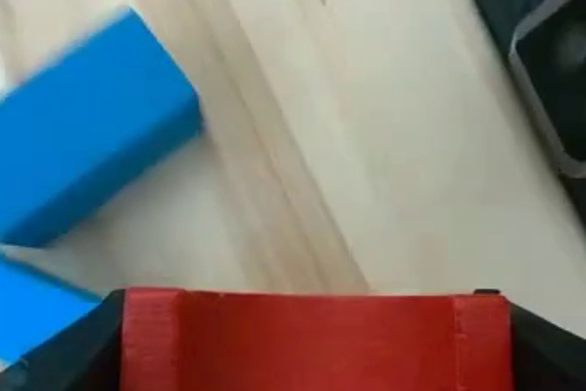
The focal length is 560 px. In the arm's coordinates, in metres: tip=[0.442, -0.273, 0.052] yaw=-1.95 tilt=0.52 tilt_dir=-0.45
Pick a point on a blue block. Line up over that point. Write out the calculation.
Blue block: pixel (102, 115)
Where the gripper would land: (310, 315)
Error right in the image ≈ -0.047 m
Error up in the image ≈ 0.048 m
Image right, in the arm's axes = (cos(yaw), sin(yaw)) = (cos(-1.95), sin(-1.95)) = (-0.370, -0.929)
Image up, in the arm's axes = (-sin(yaw), cos(yaw)) = (0.929, -0.370)
Move = error right * image right + error up * image up = -0.047 * (-0.370, -0.929) + 0.048 * (0.929, -0.370) = (0.062, 0.026) m
Target = tip + move = (0.442, -0.273) + (0.062, 0.026) = (0.504, -0.247) m
Length of the move = sqrt(0.062^2 + 0.026^2) = 0.067 m
Lined up to begin with (within 0.02 m)? 0.067 >= 0.02, so no
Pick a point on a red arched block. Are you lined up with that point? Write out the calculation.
Red arched block: pixel (360, 378)
Where the gripper would land: (310, 315)
Error right in the image ≈ 0.005 m
Error up in the image ≈ -0.010 m
Image right, in the arm's axes = (cos(yaw), sin(yaw)) = (cos(-1.95), sin(-1.95)) = (-0.370, -0.929)
Image up, in the arm's axes = (-sin(yaw), cos(yaw)) = (0.929, -0.370)
Move = error right * image right + error up * image up = 0.005 * (-0.370, -0.929) + (-0.010) * (0.929, -0.370) = (-0.011, -0.001) m
Target = tip + move = (0.442, -0.273) + (-0.011, -0.001) = (0.431, -0.274) m
Length of the move = sqrt((-0.011)^2 + (-0.001)^2) = 0.011 m
Lined up (within 0.02 m)? 0.011 < 0.02, so yes
